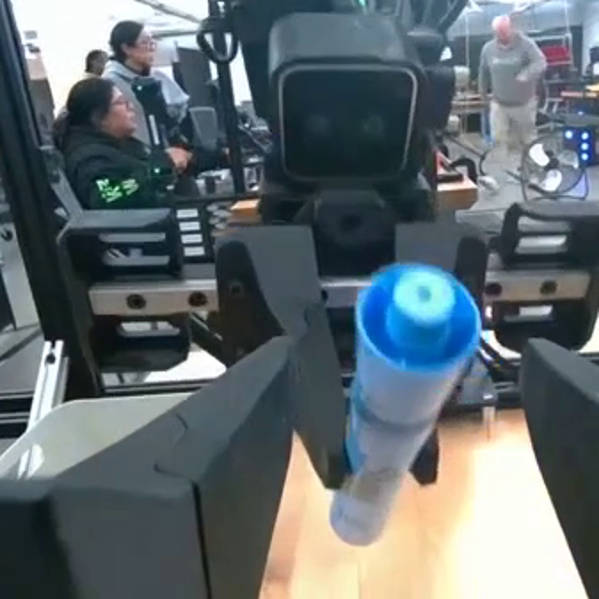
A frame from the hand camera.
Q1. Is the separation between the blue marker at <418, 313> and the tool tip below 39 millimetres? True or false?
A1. true

